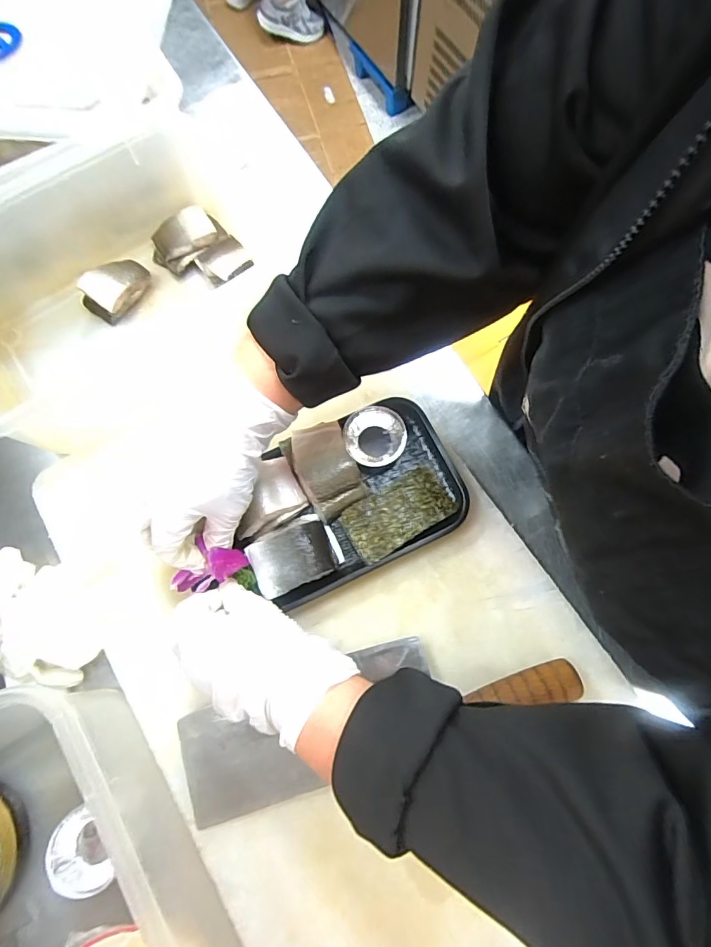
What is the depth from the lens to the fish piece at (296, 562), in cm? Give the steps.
Opposite edges: (254, 574), (328, 539)
True span across the line of sight ≈ 6.6 cm
Apparent span = √((328 − 254)² + (574 − 539)²) = 82 px
Focal length ≈ 450 px
Depth = focal length × true span ÷ apparent span = 450 × 6.6 ÷ 82 = 36.2 cm
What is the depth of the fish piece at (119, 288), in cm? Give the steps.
Opposite edges: (139, 263), (90, 312)
True span across the line of sight ≈ 7.4 cm
Apparent span = √((139 − 90)² + (312 − 263)²) = 69 px
Depth = focal length × true span ÷ apparent span = 450 × 7.4 ÷ 69 = 48.3 cm
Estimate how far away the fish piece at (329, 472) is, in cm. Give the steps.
Opposite edges: (295, 431), (335, 519)
True span across the line of sight ≈ 8.3 cm
Apparent span = √((335 − 295)² + (519 − 431)²) = 97 px
Depth = focal length × true span ÷ apparent span = 450 × 8.3 ÷ 97 = 38.5 cm
